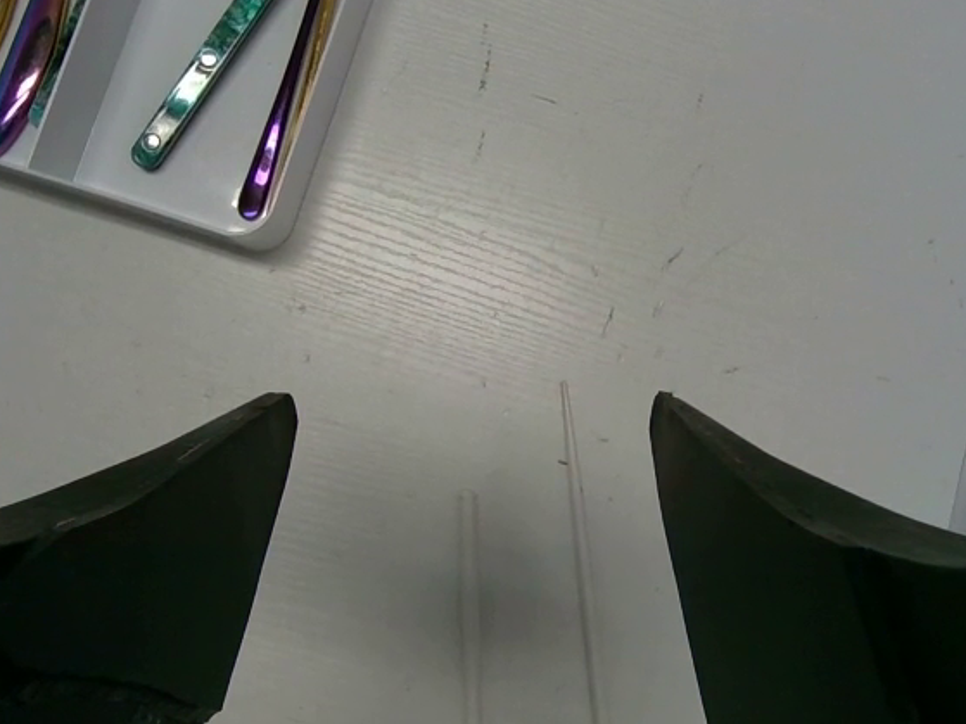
If you want to line up with the purple handle at (x=277, y=130), is it a left or a right move? Tell me briefly. Left.
How far forward must the end effector still travel before its fingertips draw even with the purple handle at (x=277, y=130)? [inches] Tell me briefly. Close to 7.4 in.
How far apart sideways are the gripper tips and the teal-handled utensil at (x=211, y=63), and in what direction? [inches] Tell me briefly. From here, 5.0 in left.
How far is it, along the gripper's heading, from the fingertips to the teal-handled utensil at (x=211, y=63)? [inches] Tell me briefly. Approx. 8.1 in.
